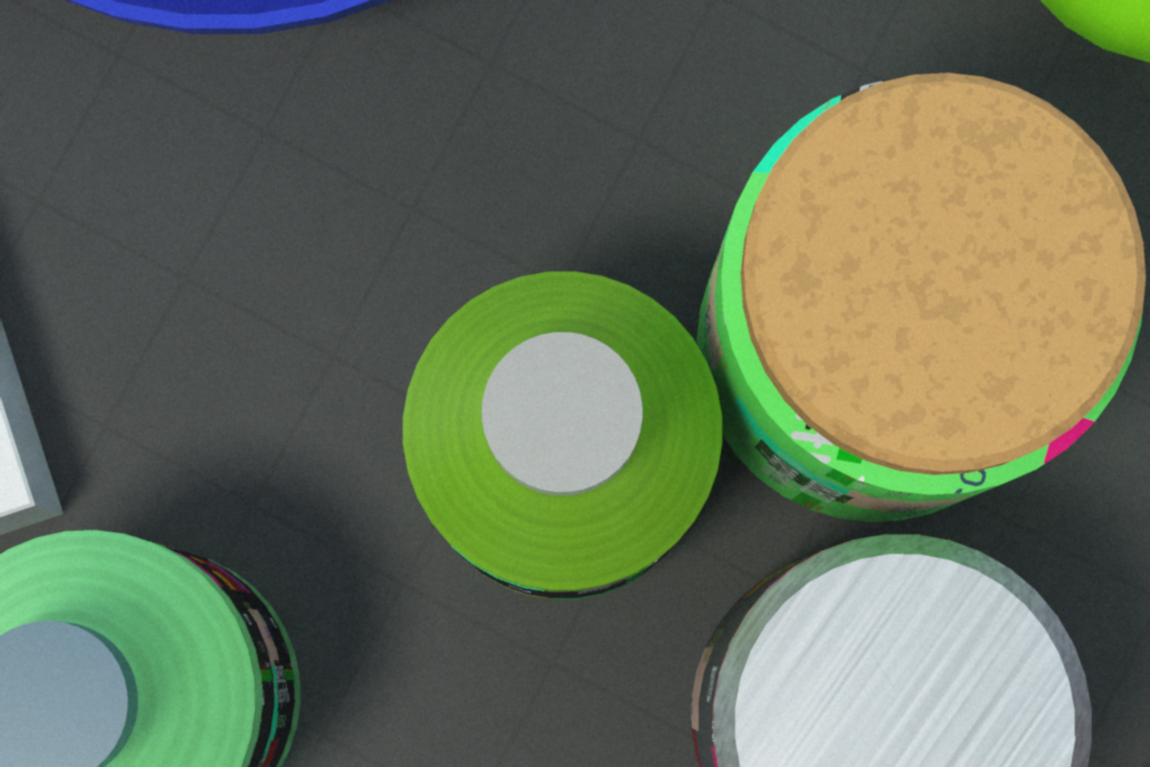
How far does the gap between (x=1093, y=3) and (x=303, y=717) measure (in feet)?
0.791

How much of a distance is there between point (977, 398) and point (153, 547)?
165mm

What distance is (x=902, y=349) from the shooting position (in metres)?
0.545

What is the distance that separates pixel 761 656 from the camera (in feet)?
1.851

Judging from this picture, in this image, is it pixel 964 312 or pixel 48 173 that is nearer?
pixel 964 312

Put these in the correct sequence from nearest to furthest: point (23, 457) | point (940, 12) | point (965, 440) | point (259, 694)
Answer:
1. point (965, 440)
2. point (259, 694)
3. point (23, 457)
4. point (940, 12)

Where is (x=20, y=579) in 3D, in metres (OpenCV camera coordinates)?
(-0.108, 0.038, 0.567)

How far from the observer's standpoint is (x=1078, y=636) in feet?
2.213

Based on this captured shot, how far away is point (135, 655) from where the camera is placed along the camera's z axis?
1.809ft

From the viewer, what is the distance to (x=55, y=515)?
67.3cm

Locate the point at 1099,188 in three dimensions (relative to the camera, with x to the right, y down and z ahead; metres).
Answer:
(0.099, -0.037, 0.548)

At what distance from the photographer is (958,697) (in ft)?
1.849

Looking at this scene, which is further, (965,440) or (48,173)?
(48,173)

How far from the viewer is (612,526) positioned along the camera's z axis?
56.8cm

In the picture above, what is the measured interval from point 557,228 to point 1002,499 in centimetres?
12.2

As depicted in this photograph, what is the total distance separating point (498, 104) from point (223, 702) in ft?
0.597

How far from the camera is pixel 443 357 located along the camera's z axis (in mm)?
579

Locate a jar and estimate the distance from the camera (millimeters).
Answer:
(921,297), 546 millimeters
